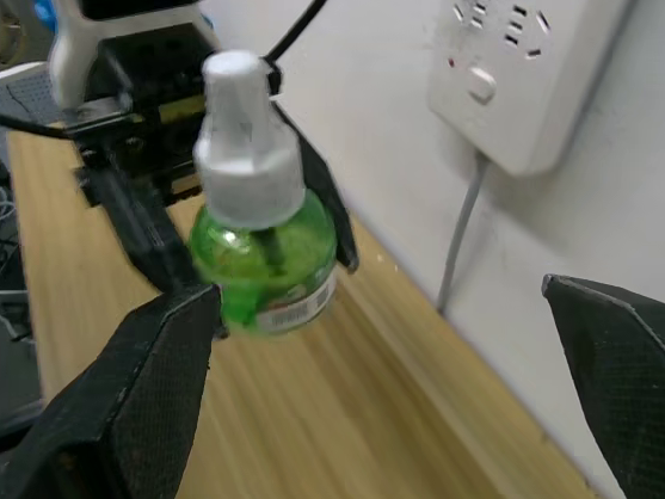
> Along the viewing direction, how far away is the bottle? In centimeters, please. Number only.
12.4
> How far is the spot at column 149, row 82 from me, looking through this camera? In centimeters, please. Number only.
14.3
